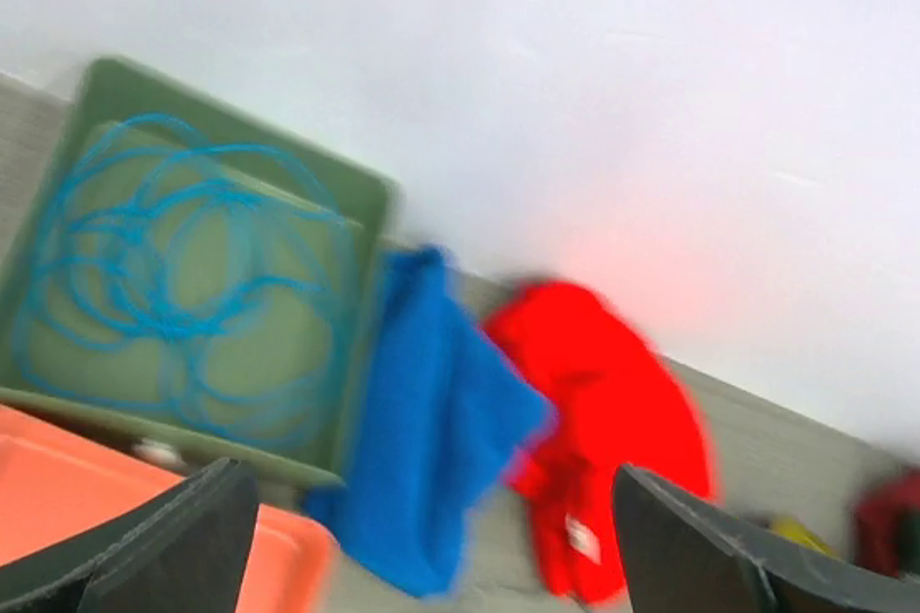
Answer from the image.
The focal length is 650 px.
Prompt: Fingers closer to the red cloth at (625, 412) or the soft blue cloth at (452, 412)? Tell me briefly.
Response: The soft blue cloth is the closer one.

Prompt: Sideways adjustment for the green tray at (283, 348)? Measure in inches. Tell me briefly.
Response: Probably 3.9in left.

Prompt: How far is the fingertip position from the orange tray at (9, 484)? Measure in inches. Tell me briefly.
Response: About 11.3in.

Prompt: Would the hand remain short of the green tray at (283, 348) following a 20in forward move along its axis? Write 1 for yes and 0 for no.
Response: 0

